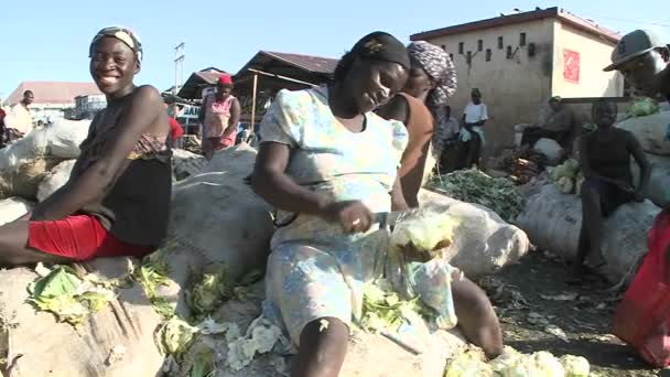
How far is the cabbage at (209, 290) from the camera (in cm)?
268.6
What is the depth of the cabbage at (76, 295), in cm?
241.2
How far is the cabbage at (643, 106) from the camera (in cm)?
643.0
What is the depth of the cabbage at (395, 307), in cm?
243.2
